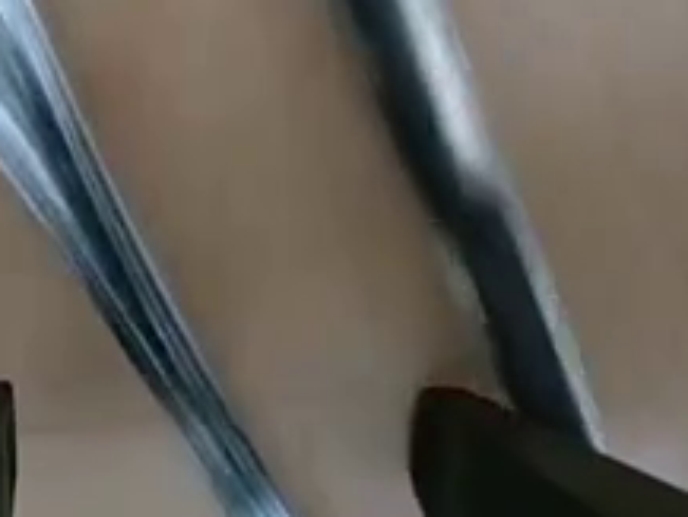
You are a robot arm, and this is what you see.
Relative to the camera, the spot at pixel (324, 467) is deeper than the spot at pixel (518, 490) by 2 centimetres.
From where the picture was taken, the spoon at (30, 169) is about 10 centimetres away.
Relative to the camera, the spot at pixel (252, 33) sits at a depth of 10 centimetres.
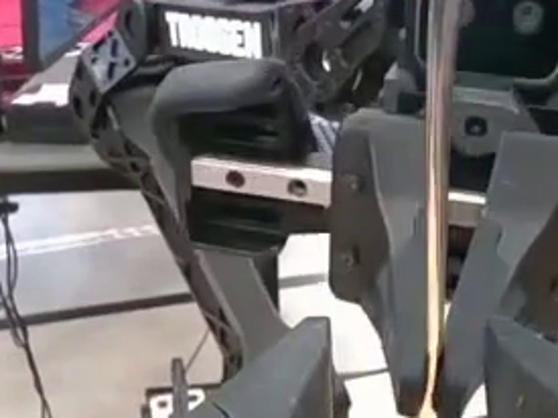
Relative to the camera, the spot at pixel (98, 244) is deeper than the spot at pixel (433, 370) by 248 centimetres.
From where the picture was taken, the spot at pixel (404, 191) is about 16 centimetres away.
Relative to the camera, the spot at pixel (45, 92) sits at a depth of 92 centimetres.
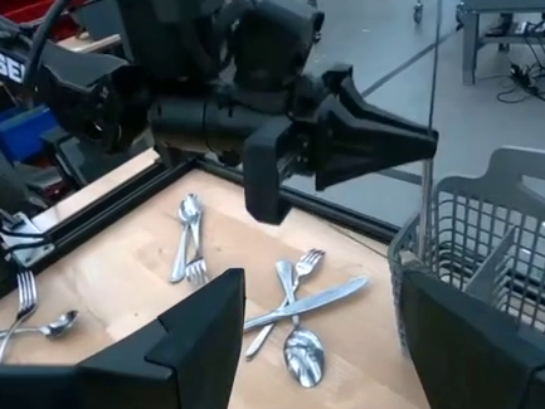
From where the picture was taken, the spot at pixel (238, 178) is about 70 centimetres away.
Relative to the camera, the spot at pixel (56, 175) sits at a depth of 246 centimetres.
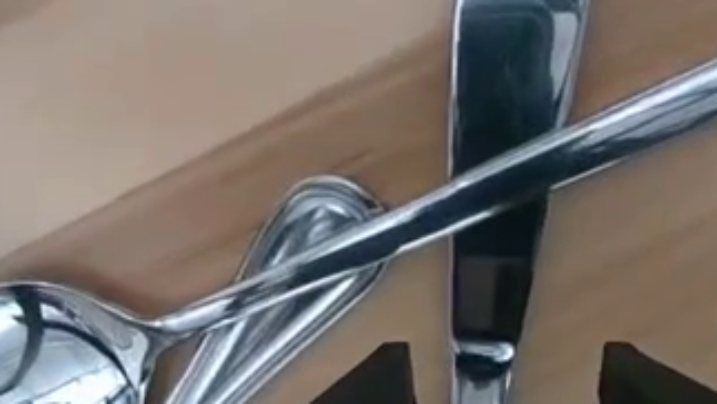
From where the picture was taken, the spot at pixel (83, 243) is about 13 centimetres away.
Relative to the camera, the fork at (218, 374) sits at a depth of 13 centimetres.
